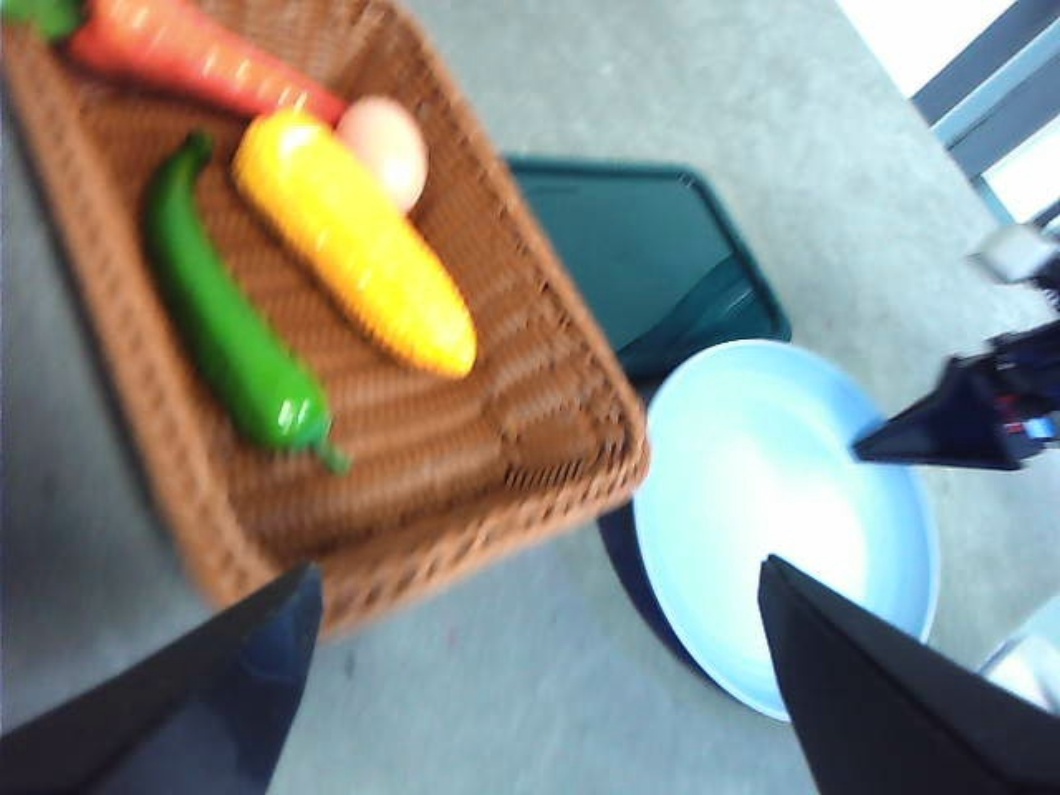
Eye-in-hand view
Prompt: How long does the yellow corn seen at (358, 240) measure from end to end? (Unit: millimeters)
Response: approximately 139mm

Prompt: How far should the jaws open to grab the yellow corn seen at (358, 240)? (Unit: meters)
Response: approximately 0.047m

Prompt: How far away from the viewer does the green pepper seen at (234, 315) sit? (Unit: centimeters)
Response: approximately 28.5cm

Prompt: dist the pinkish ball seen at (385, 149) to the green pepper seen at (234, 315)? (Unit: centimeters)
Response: approximately 12.3cm

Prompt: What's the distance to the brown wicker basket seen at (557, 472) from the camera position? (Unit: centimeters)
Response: approximately 34.0cm

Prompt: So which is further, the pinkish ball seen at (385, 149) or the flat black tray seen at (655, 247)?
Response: the flat black tray

